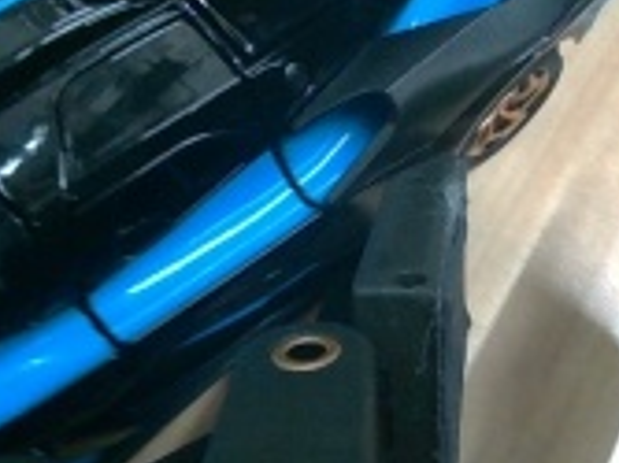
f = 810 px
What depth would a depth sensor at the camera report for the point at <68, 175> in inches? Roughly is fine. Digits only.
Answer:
3
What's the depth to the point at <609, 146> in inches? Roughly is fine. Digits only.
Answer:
5
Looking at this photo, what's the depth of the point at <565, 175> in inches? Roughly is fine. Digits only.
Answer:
5
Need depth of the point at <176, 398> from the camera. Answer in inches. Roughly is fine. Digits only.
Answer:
3
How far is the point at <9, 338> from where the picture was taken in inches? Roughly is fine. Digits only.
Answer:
3
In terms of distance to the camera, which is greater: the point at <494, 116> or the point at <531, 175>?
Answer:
point at <531, 175>
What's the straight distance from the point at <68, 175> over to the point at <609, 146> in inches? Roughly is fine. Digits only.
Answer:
3
